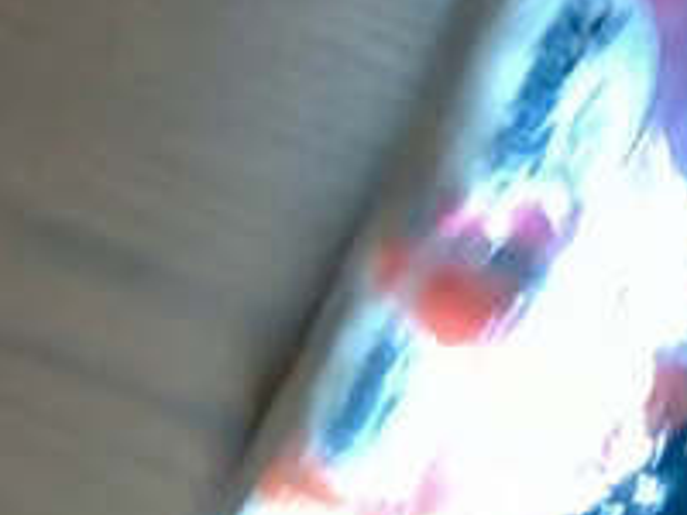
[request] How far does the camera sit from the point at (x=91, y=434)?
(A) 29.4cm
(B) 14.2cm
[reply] (A)
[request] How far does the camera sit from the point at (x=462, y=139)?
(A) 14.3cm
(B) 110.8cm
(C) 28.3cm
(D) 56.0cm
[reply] (A)
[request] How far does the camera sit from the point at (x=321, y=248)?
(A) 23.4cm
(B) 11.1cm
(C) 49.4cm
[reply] (A)
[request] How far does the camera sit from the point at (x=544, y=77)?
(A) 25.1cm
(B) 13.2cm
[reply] (B)
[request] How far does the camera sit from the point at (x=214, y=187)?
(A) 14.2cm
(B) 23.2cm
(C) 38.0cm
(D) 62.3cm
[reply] (B)
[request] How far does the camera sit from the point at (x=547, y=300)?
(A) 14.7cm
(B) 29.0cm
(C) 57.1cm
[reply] (A)
